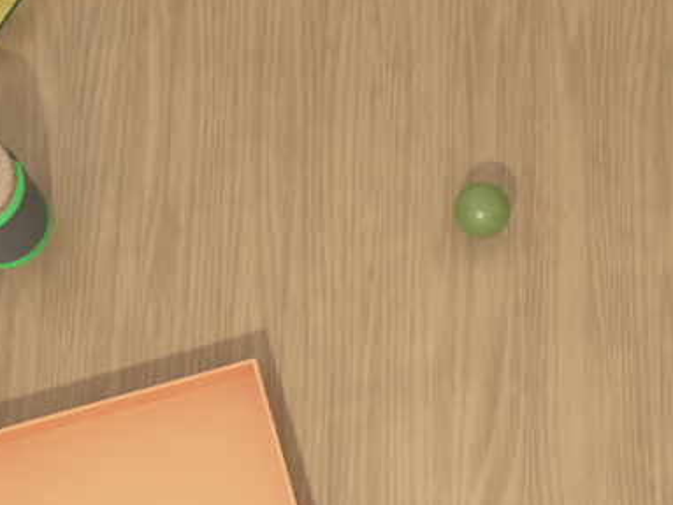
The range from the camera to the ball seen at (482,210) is 98.7 centimetres.
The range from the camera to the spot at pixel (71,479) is 97.9 centimetres.
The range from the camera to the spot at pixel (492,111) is 105.1 centimetres.
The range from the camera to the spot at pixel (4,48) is 106.3 centimetres.
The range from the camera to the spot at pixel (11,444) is 98.5 centimetres.
